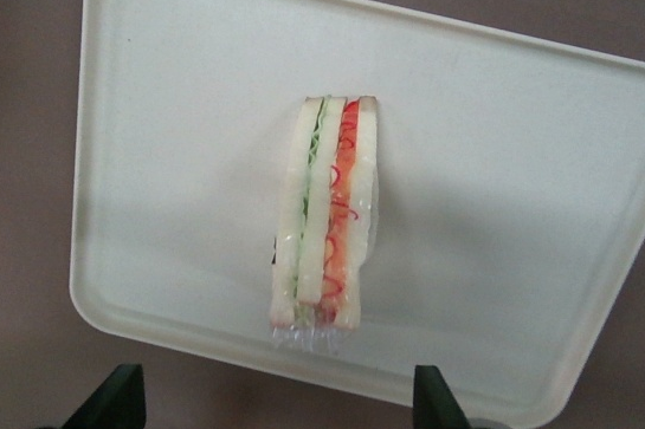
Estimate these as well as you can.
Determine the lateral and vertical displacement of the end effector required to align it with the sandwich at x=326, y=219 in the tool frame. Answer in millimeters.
To center the sandwich at x=326, y=219 on the tool axis, the gripper moves 17 mm to the right and 42 mm up.
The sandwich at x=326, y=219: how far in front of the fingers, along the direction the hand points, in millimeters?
82 mm or so.
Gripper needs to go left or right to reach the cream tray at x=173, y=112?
The cream tray at x=173, y=112? left.
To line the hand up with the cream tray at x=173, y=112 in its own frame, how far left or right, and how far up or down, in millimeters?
Shift 83 mm to the left and 102 mm up.
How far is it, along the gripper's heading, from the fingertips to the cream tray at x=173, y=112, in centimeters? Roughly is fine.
Roughly 16 cm.
